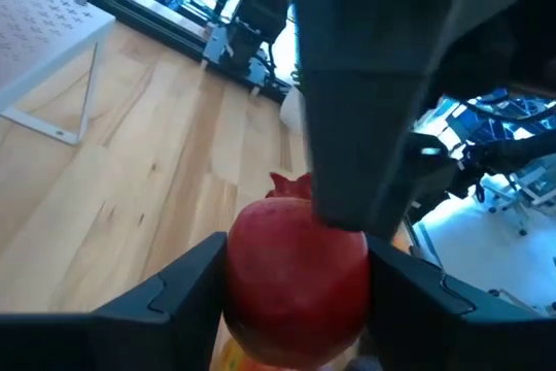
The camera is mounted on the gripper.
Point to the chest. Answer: I can't spot any chest.
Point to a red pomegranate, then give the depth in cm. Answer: (x=294, y=270), 8 centimeters
